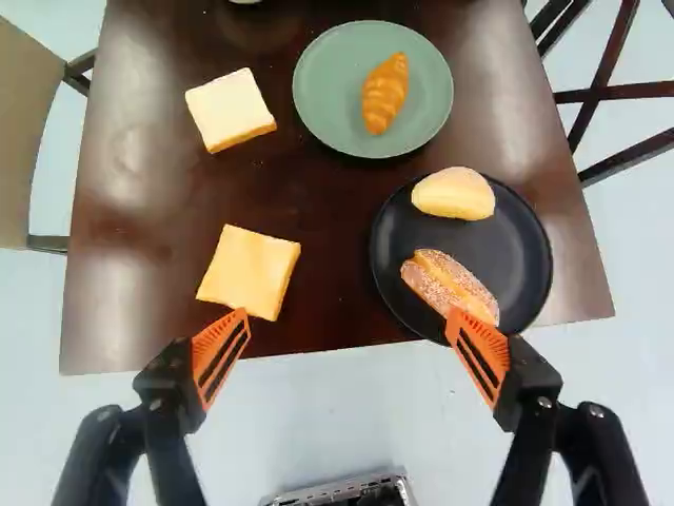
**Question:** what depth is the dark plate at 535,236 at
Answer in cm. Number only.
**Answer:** 36.3

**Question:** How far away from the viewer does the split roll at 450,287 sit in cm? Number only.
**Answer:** 30.0

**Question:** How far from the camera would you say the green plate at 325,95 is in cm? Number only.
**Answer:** 40.7

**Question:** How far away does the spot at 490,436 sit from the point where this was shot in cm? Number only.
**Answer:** 99.5

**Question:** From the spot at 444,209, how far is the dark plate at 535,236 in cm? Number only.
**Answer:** 15.0

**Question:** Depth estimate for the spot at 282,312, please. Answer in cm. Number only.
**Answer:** 35.2

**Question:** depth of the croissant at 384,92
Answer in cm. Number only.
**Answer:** 36.6

